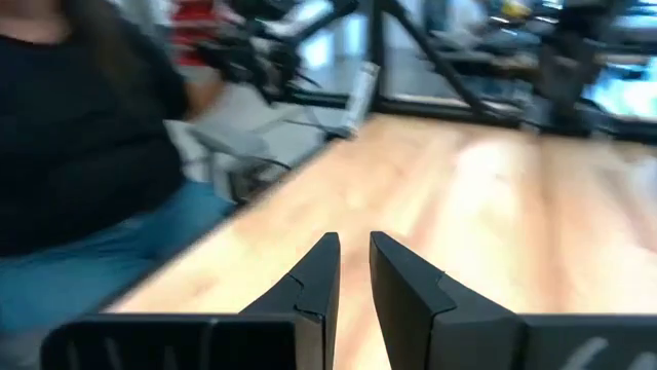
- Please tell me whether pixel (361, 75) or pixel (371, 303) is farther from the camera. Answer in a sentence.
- Measured from the camera, the farther of pixel (361, 75) and pixel (371, 303) is pixel (361, 75).
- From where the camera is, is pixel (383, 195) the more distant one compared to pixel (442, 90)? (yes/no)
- no
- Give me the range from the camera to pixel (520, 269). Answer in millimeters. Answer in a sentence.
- The depth of pixel (520, 269) is 302 mm.
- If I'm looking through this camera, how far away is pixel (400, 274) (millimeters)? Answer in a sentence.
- The picture puts pixel (400, 274) at a depth of 74 mm.
